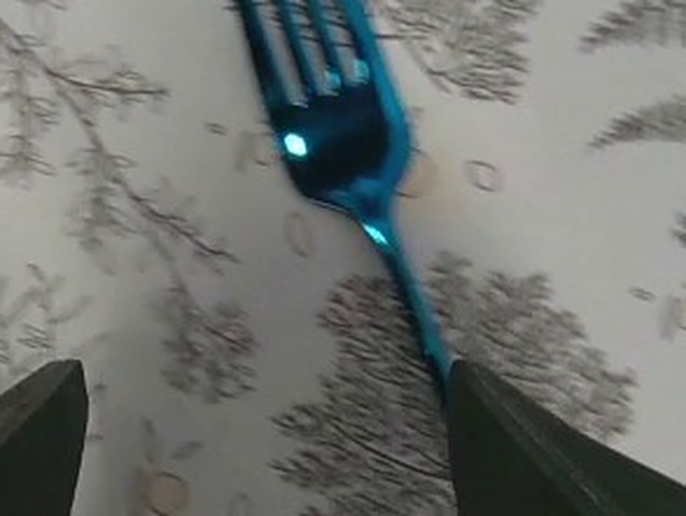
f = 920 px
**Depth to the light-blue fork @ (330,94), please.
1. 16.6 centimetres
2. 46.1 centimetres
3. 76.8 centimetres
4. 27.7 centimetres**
1

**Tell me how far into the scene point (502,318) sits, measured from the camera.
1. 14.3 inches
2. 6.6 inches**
2

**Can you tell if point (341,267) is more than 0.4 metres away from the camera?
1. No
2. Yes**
1

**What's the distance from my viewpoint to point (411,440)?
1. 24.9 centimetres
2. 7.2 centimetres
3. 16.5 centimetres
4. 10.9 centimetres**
3

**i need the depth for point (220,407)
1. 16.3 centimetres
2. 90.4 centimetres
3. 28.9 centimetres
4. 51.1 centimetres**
1

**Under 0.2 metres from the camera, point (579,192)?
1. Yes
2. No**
1

